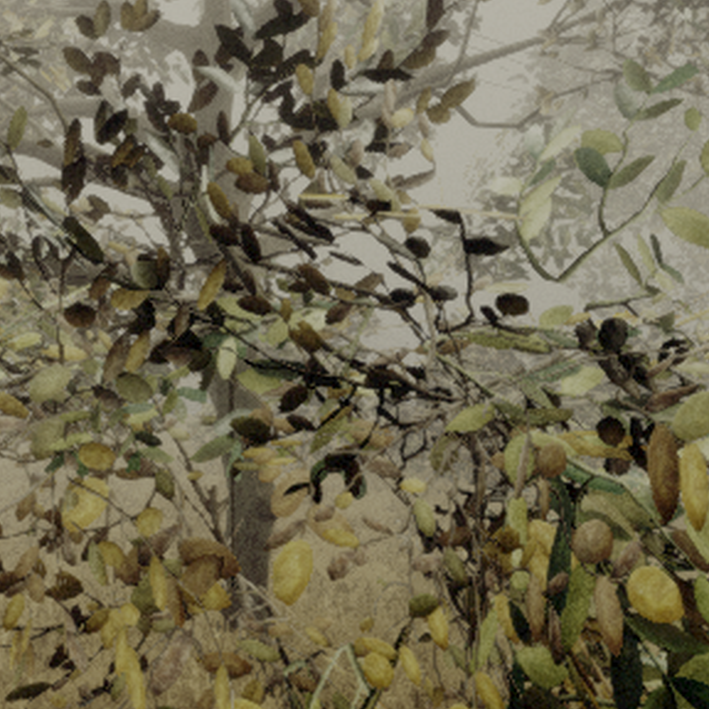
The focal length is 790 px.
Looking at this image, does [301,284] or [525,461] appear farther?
[301,284]

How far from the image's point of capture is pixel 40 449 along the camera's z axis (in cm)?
238

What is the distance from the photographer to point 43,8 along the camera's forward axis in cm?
750

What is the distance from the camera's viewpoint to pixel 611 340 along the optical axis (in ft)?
6.78

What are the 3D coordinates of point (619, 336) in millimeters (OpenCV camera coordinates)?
(583, -58, 2027)

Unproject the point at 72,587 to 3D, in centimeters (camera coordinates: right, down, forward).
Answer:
(-106, 85, 285)

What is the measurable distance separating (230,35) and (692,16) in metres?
4.46

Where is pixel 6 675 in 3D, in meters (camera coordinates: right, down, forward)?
(-2.71, 2.46, 5.90)

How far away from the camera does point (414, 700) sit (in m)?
6.80

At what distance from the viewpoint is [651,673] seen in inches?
134

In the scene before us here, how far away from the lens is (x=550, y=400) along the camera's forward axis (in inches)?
99.9

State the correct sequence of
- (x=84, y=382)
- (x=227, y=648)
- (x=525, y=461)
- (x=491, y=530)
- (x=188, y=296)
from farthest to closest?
1. (x=84, y=382)
2. (x=227, y=648)
3. (x=188, y=296)
4. (x=491, y=530)
5. (x=525, y=461)

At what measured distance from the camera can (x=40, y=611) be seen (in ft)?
22.1

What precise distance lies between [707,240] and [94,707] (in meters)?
4.96

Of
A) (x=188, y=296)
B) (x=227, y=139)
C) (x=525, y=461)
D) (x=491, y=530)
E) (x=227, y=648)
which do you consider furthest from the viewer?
(x=227, y=648)

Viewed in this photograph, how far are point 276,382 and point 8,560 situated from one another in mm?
6792

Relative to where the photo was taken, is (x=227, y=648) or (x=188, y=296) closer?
(x=188, y=296)

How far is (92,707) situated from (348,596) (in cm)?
335

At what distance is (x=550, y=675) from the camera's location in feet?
5.79

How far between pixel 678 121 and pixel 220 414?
13.8 metres

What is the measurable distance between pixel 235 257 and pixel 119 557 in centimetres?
185

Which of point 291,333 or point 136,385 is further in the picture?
point 291,333

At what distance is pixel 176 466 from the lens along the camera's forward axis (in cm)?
1488
